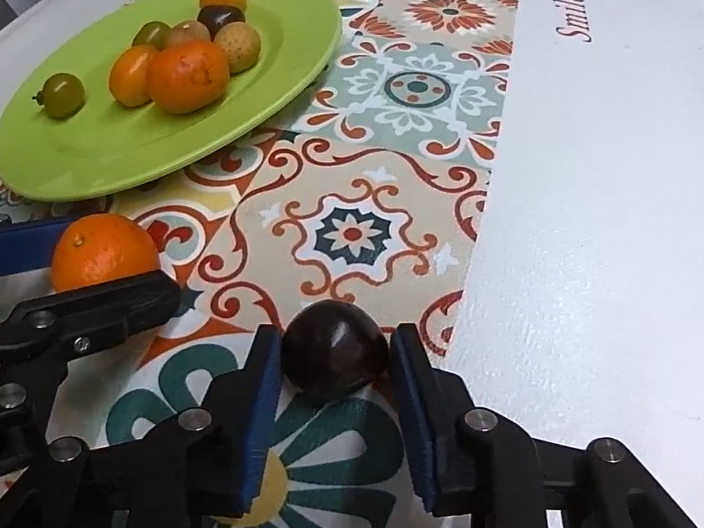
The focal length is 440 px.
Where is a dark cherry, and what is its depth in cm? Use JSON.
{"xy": [335, 349], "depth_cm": 11.2}
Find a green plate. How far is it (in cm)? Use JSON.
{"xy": [109, 149], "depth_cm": 20.0}
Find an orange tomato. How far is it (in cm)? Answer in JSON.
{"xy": [188, 74], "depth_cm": 18.5}
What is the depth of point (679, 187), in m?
0.153
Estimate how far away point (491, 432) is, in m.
0.074
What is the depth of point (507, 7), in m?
0.258
